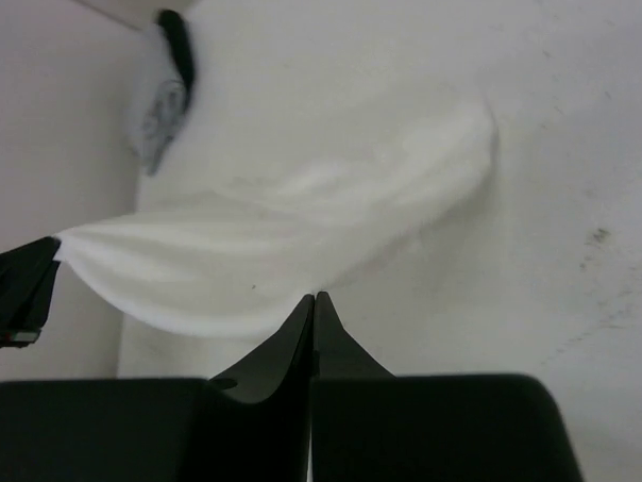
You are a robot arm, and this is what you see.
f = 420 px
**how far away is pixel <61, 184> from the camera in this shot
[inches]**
It's about 28.8 inches away.

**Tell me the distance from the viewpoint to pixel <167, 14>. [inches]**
Its depth is about 26.8 inches.

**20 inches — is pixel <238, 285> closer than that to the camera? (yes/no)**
yes

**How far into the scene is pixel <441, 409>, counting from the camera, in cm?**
Around 3.2 centimeters.

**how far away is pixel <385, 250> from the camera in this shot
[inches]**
12.5 inches.

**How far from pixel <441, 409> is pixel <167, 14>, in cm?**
roughly 79.4 centimeters

